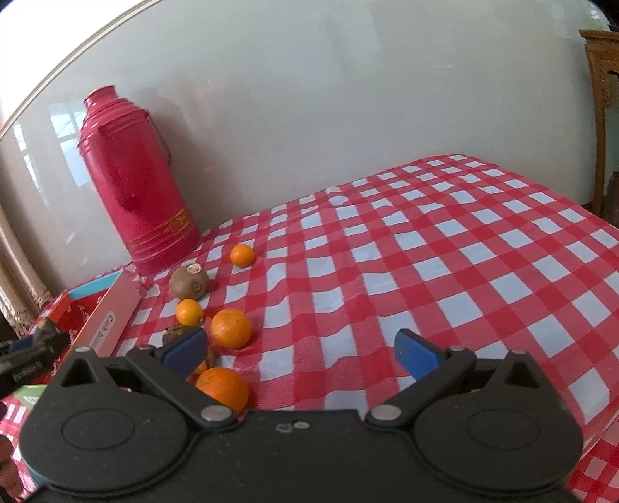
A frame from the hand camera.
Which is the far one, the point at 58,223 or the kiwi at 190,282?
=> the point at 58,223
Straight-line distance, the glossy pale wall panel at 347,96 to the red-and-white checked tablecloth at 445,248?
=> 39.1 cm
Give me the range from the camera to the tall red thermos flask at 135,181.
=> 42.1 cm
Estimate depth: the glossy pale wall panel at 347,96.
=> 51.0 cm
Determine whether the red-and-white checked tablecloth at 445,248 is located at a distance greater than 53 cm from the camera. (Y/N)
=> N
